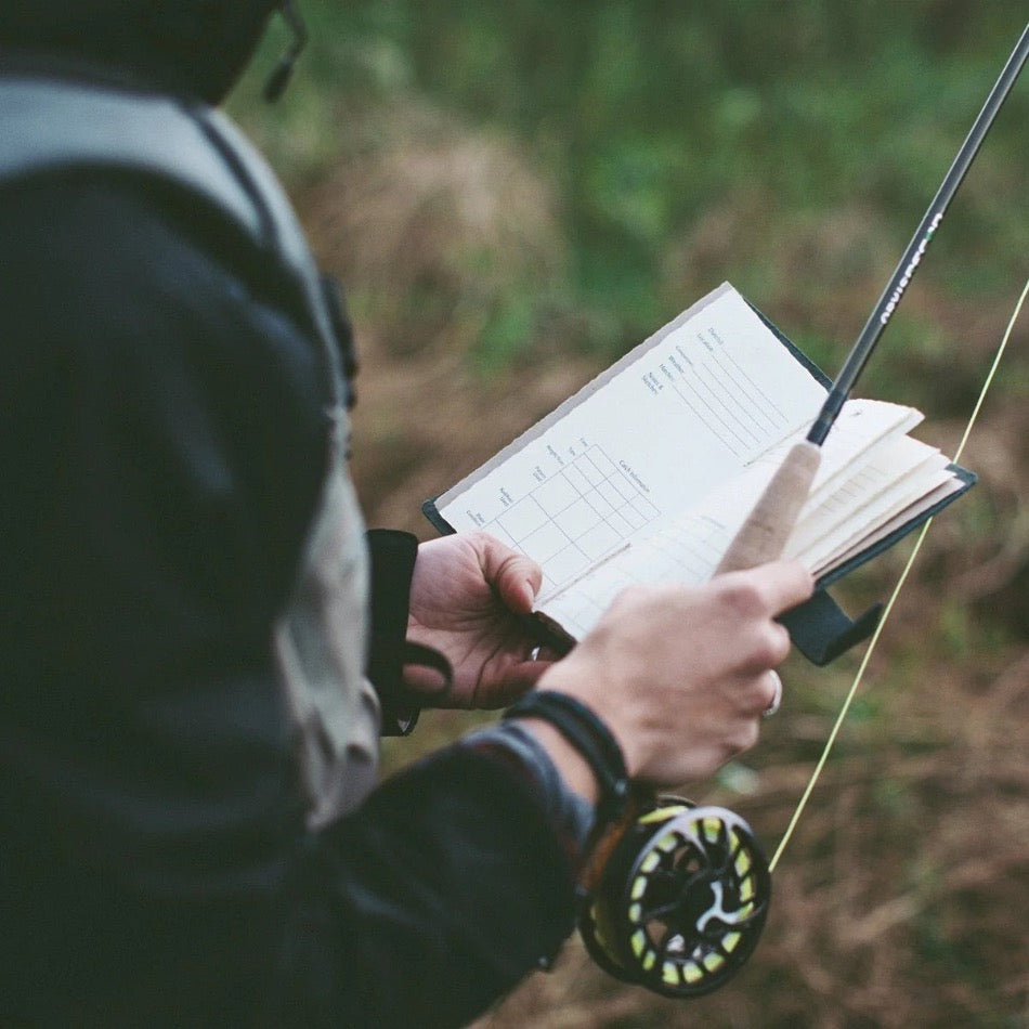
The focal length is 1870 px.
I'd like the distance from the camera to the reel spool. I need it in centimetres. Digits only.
77.9
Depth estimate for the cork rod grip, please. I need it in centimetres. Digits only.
78.6
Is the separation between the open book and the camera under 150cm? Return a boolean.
True
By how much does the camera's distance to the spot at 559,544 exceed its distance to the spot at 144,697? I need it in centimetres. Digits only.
28.2
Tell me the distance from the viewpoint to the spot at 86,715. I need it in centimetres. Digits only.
61.2
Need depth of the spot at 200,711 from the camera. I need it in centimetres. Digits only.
61.9
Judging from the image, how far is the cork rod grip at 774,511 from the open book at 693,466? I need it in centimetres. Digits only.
11.3
